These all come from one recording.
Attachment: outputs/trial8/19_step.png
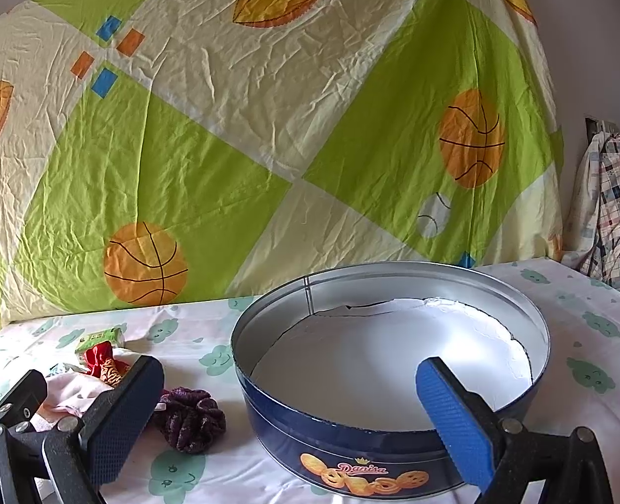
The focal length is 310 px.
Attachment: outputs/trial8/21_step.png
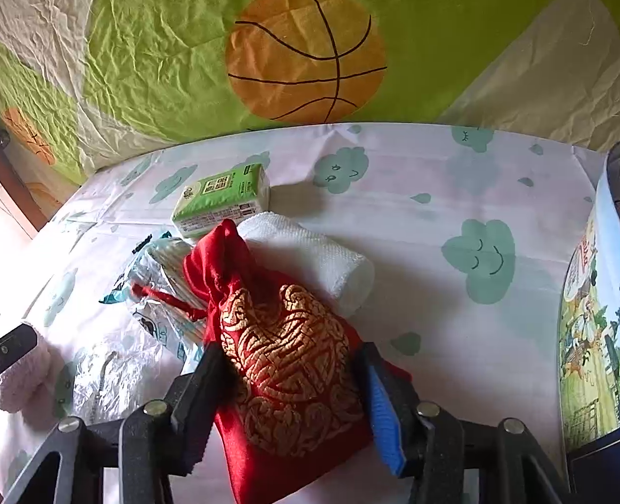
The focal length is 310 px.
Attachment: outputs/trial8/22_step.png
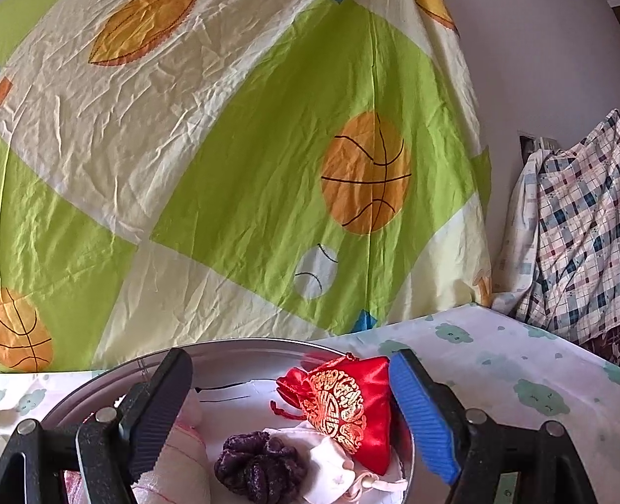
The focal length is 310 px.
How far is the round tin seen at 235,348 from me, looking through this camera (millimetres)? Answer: 290
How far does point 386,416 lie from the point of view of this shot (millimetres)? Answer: 175
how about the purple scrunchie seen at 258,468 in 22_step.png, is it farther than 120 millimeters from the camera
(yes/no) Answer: yes
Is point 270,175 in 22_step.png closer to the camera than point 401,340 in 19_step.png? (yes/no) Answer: no
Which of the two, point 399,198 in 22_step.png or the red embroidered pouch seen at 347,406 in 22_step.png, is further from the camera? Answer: point 399,198 in 22_step.png
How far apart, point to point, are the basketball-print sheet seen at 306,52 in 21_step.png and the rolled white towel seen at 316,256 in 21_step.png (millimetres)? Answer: 192
